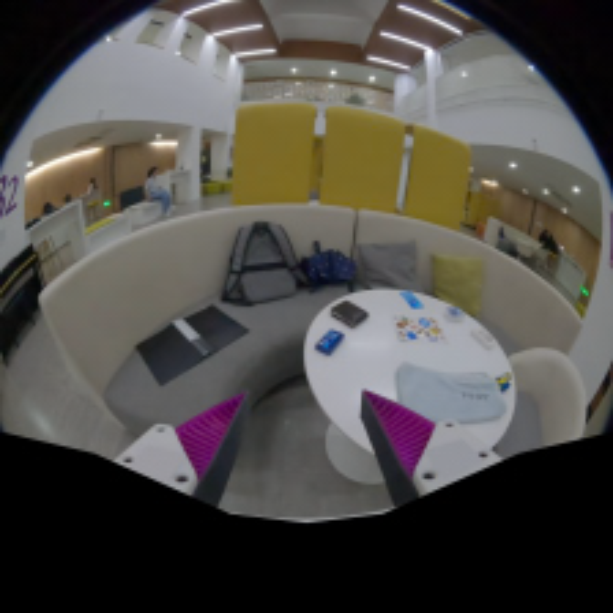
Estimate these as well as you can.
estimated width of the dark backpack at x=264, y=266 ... 0.39 metres
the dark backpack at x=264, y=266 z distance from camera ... 1.34 metres
